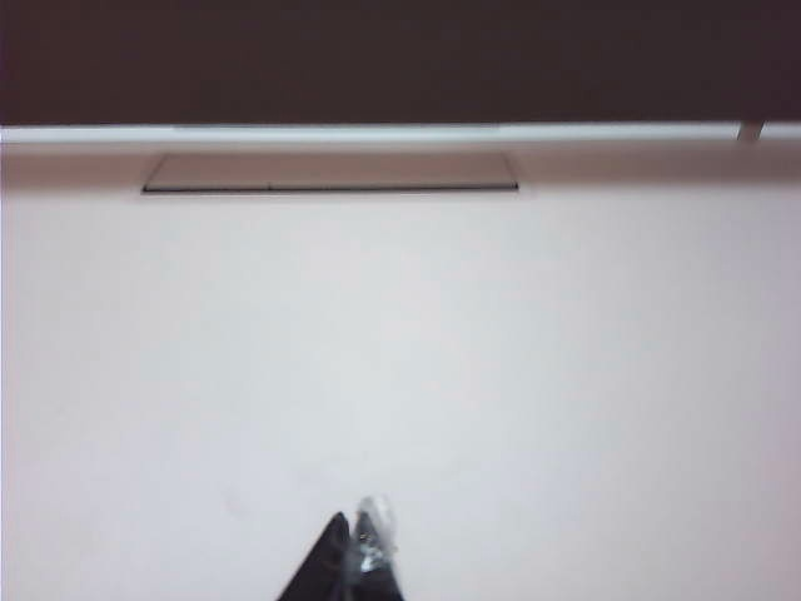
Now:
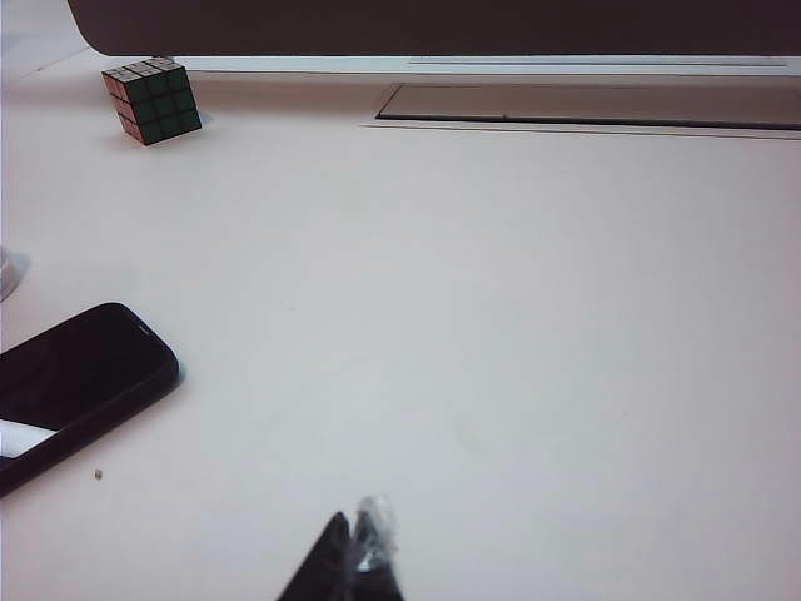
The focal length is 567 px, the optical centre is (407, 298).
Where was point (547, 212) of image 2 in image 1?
[307, 280]
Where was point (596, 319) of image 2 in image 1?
[346, 376]
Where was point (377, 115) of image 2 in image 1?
[143, 189]
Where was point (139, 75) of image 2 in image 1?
out of view
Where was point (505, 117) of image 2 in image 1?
[269, 186]
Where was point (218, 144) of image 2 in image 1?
out of view
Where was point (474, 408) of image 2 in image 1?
[243, 475]
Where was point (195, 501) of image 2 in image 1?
out of view
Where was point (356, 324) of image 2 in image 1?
[128, 414]
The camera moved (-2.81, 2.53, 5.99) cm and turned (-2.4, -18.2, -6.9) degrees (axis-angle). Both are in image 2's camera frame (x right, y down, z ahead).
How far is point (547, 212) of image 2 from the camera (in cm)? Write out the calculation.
In image 1: (307, 280)
Lens distortion: small
With the camera's turn undone = (307, 280) rotated by (2.4, 18.2, 6.9) degrees = (493, 255)
Disparity in x = 493 − 547 = -54 px
Pixels from centre = 493 − 407 = 86 px
Depth = (focal length × move right − pixels from centre × move ahead) / disparity = (567 × (-2.81) − 86 × 5.99) / (-54) = (-1593.27 − 515.14) / (-54) = -2108.41 / (-54) = 39.0 cm
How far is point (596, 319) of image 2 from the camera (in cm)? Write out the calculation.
In image 1: (346, 376)
Lens distortion: small
With the camera's turn undone = (346, 376) rotated by (2.4, 18.2, 6.9) degrees = (520, 356)
Disparity in x = 520 − 596 = -76 px
Pixels from centre = 520 − 407 = 113 px
Depth = (focal length × move right − pixels from centre × move ahead) / disparity = (567 × (-2.81) − 113 × 5.99) / (-76) = (-1593.27 − 676.87) / (-76) = -2270.14 / (-76) = 29.9 cm
